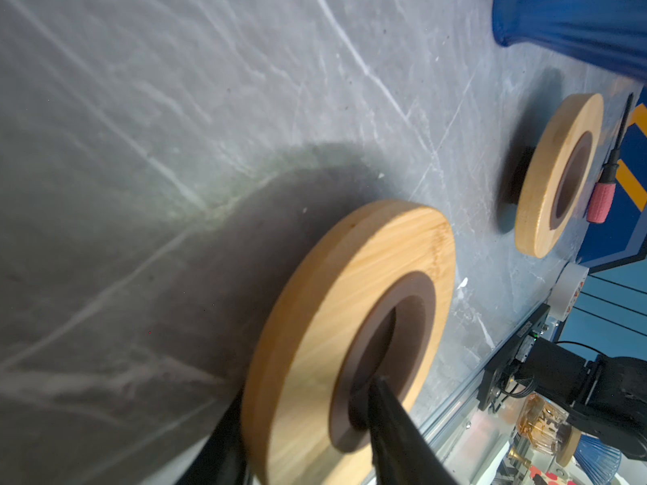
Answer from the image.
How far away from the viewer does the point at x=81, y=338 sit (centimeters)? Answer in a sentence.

Relative to the camera, the point at x=81, y=338 sits at a depth of 5.9 cm.

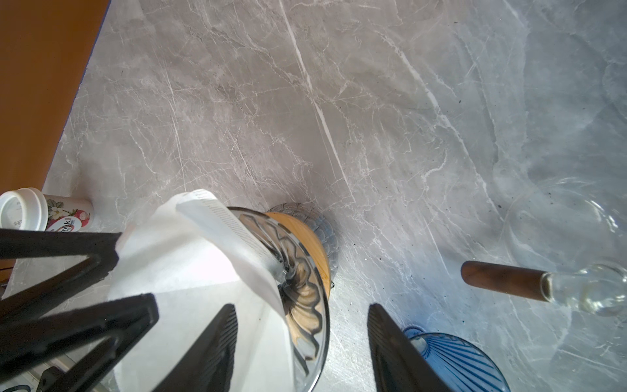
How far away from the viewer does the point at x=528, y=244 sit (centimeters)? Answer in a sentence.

Relative to the camera, the point at x=528, y=244 sits at a depth of 23.2 cm.

